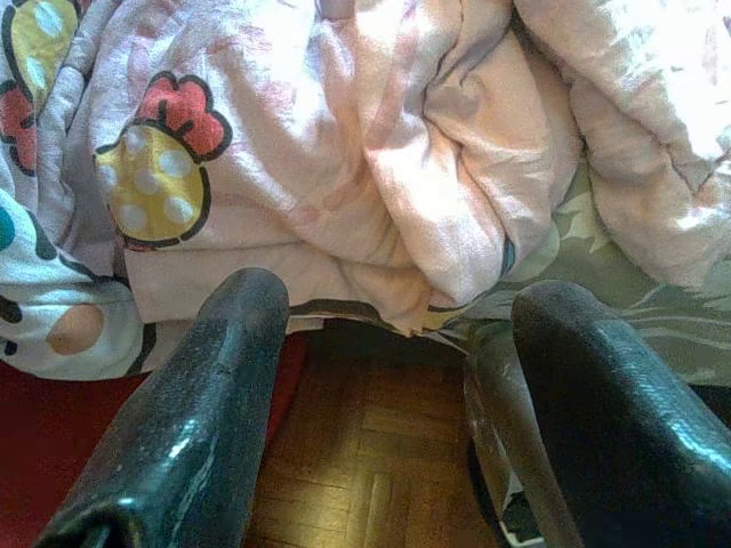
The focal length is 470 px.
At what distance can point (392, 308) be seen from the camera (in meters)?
0.274

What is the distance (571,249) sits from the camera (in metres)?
0.263

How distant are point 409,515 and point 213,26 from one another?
568 mm

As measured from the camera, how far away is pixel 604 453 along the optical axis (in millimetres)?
67

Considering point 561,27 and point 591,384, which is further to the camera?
point 561,27

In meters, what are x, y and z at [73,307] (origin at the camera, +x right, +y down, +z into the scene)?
(-0.160, 0.018, 0.254)

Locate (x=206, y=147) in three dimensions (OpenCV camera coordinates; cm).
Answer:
(-8.0, -6.5, 23.4)

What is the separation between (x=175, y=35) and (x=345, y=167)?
0.120m

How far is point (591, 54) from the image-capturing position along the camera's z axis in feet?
0.662

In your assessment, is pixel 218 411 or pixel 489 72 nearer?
pixel 218 411

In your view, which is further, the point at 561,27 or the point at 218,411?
the point at 561,27

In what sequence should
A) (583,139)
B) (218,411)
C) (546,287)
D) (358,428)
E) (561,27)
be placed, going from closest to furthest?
(218,411) < (546,287) < (561,27) < (583,139) < (358,428)

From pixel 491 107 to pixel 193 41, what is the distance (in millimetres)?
157

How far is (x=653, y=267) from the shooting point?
23.6 centimetres

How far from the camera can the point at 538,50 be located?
0.231 m

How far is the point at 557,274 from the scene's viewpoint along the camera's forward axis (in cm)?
27.8

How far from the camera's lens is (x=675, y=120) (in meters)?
0.200

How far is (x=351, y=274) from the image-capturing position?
0.267 metres

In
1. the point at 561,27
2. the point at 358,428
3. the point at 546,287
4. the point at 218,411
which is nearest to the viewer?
the point at 218,411

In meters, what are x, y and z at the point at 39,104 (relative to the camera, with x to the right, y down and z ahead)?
(-0.174, -0.092, 0.247)

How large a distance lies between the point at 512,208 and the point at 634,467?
0.181m

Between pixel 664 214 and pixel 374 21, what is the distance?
6.59 inches

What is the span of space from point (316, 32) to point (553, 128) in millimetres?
129
